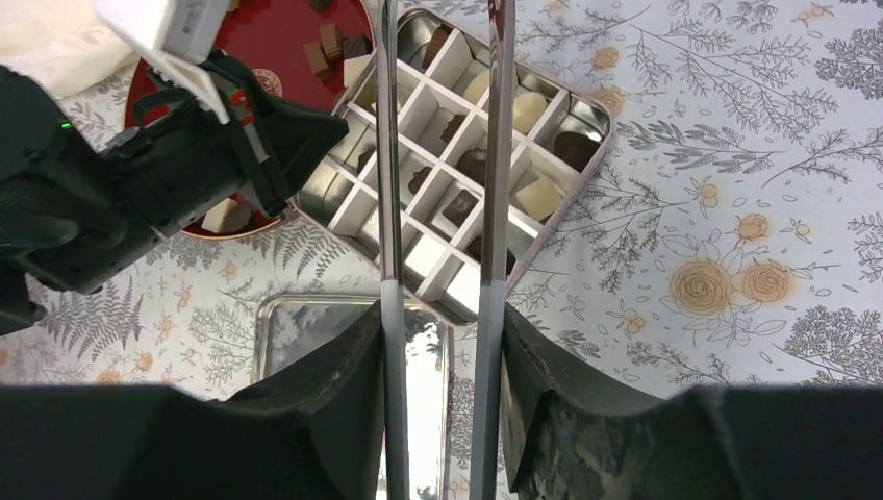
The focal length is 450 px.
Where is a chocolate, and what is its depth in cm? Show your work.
Position in the image: (575, 150)
Endpoints: (557, 135), (590, 159)
Span in pixels = sqrt((590 - 557)^2 + (159 - 135)^2) = 41 px
Real span ≈ 3.1 cm
Distance from the camera = focal length * real span / span in pixels = 450 * 3.1 / 41 = 34.0 cm
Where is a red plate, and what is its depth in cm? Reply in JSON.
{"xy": [268, 30], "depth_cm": 47.4}
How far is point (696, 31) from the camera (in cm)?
34.8
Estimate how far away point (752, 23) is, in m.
0.337
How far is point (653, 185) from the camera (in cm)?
34.0
